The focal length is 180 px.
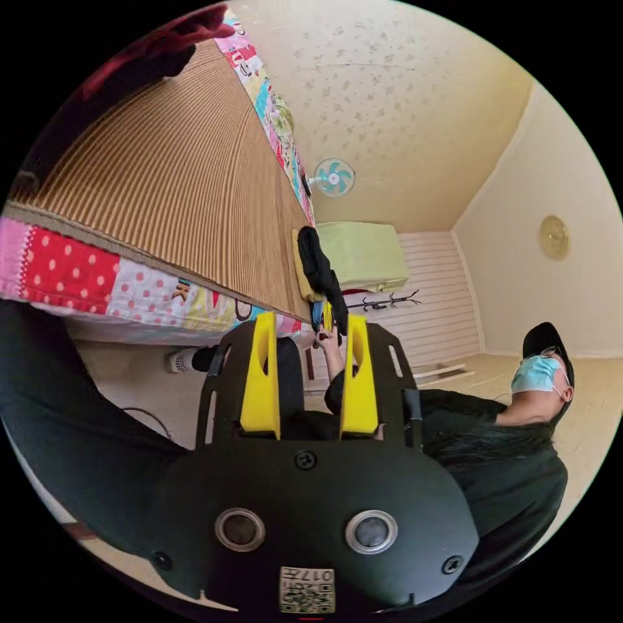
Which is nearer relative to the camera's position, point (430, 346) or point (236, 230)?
point (236, 230)

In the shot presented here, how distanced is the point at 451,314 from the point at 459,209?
1.513m

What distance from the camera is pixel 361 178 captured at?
1.480 meters

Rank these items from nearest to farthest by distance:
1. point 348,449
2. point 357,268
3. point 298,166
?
point 348,449 → point 298,166 → point 357,268

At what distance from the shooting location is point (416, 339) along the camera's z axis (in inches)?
90.38

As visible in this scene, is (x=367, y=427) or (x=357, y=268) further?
(x=357, y=268)

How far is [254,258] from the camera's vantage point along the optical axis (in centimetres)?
38.2

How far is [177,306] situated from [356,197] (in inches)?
84.05

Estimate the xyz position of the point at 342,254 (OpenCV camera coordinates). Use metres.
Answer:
(0.336, -0.762, 2.117)

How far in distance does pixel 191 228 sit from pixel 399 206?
240.5cm

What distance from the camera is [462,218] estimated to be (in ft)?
6.329

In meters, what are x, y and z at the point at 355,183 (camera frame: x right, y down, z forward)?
(0.420, -1.376, 1.562)

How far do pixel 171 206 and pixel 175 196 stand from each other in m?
0.019

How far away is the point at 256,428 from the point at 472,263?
10.539 ft

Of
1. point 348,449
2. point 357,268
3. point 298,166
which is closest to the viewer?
point 348,449

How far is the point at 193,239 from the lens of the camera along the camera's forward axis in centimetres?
20.1

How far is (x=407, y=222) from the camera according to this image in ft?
7.089

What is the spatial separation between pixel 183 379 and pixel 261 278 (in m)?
0.645

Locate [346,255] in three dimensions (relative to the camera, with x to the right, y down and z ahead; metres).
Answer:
(0.383, -0.754, 2.115)

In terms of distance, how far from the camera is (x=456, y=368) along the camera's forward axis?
1547 mm

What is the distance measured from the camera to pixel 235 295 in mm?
302

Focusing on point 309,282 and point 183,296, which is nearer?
point 183,296

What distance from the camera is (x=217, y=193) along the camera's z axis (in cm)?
25.3
